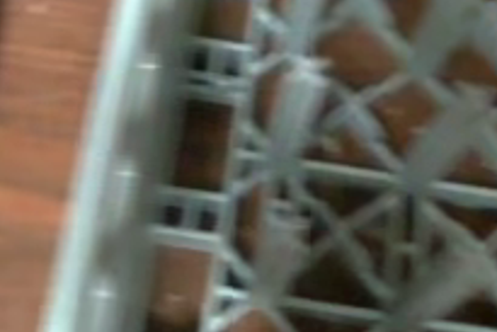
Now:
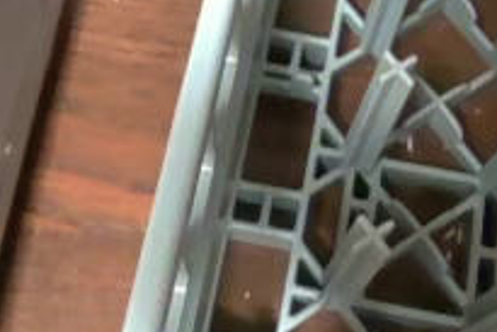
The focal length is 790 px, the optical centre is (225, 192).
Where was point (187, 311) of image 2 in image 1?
[112, 316]
